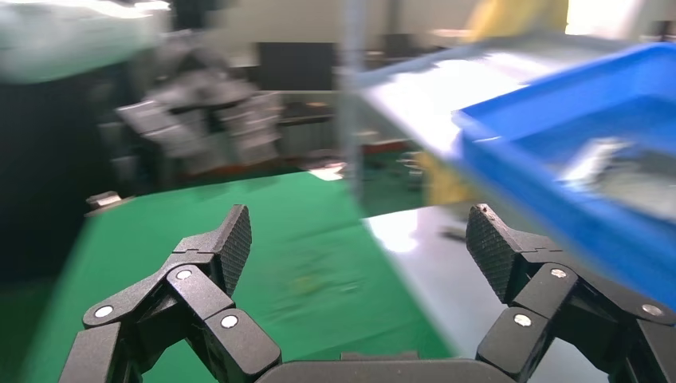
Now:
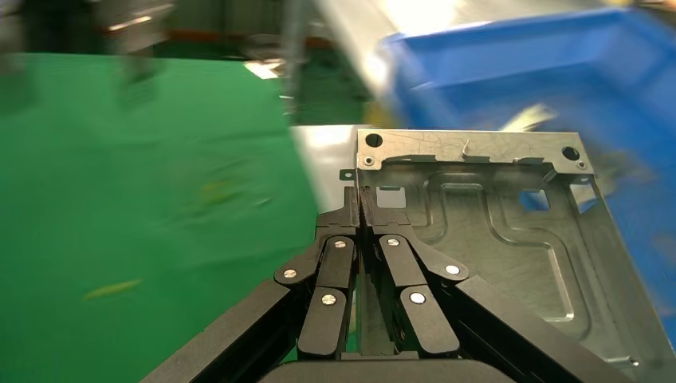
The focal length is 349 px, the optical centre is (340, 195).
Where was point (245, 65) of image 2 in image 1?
[311, 172]
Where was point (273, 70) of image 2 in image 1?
[336, 173]
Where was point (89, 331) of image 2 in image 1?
out of view
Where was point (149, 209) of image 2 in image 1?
hidden
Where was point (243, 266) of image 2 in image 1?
hidden
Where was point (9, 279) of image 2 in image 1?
out of view
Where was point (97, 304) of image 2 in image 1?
out of view
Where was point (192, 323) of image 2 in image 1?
out of view
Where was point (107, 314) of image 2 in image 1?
out of view
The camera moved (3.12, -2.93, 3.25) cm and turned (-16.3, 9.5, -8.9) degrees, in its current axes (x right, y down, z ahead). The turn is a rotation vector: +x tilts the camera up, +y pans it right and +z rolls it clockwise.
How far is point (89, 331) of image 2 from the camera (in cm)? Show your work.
Match in image 1: out of view, so can't triangulate
Depth ≈ 40.0 cm
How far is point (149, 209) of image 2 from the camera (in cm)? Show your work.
Match in image 1: hidden, so can't triangulate
Depth ≈ 51.4 cm
